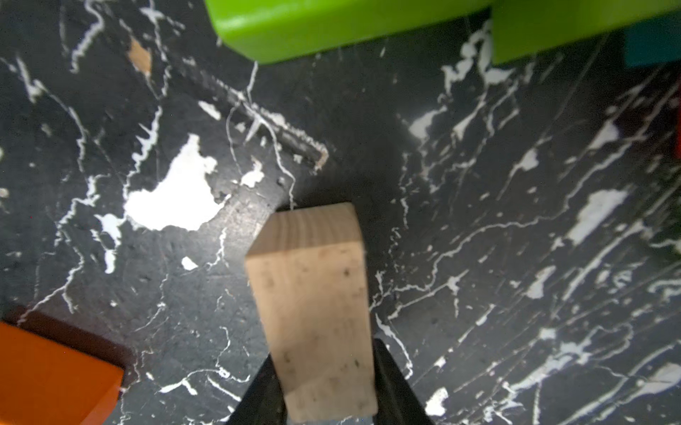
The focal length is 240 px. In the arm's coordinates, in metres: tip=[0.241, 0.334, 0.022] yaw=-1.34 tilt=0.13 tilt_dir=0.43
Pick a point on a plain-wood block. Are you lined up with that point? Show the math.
Plain-wood block: pixel (330, 357)
Where the gripper would land: (344, 353)
Error right in the image ≈ -0.004 m
Error up in the image ≈ 0.022 m
Image right, in the arm's axes = (cos(yaw), sin(yaw)) = (cos(-1.34), sin(-1.34)) = (0.229, -0.973)
Image up, in the arm's axes = (-sin(yaw), cos(yaw)) = (0.973, 0.229)
Move = error right × image right + error up × image up = -0.004 × (0.229, -0.973) + 0.022 × (0.973, 0.229) = (0.020, 0.009) m
Target = tip + move = (0.241, 0.334) + (0.020, 0.009) = (0.261, 0.343) m
Distance to move = √(0.020² + 0.009²) = 0.022 m
Lined up (within 0.02 m)? 0.022 ≥ 0.02, so no
